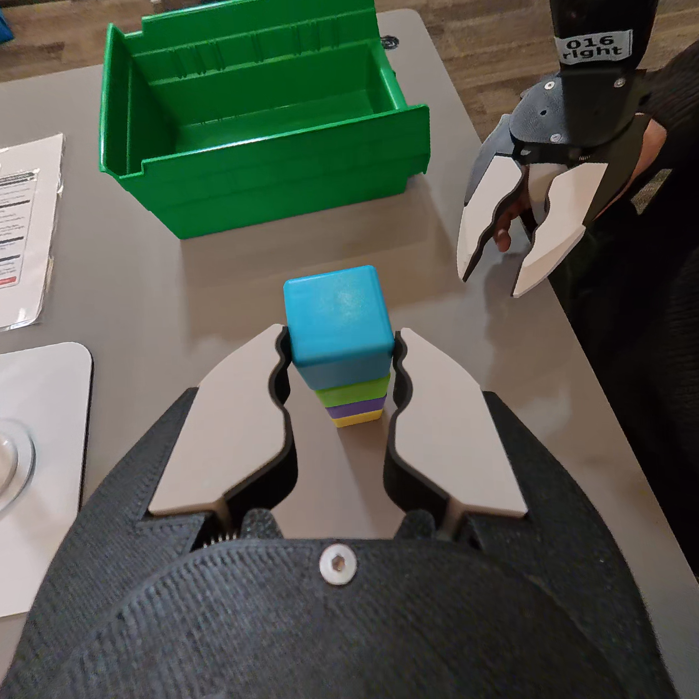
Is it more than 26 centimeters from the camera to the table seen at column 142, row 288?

yes

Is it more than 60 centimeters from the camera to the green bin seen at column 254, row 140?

no

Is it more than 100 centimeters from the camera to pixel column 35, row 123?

no

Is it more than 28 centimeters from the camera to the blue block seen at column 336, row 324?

no

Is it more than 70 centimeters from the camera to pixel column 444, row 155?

no

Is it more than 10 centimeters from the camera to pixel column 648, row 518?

yes

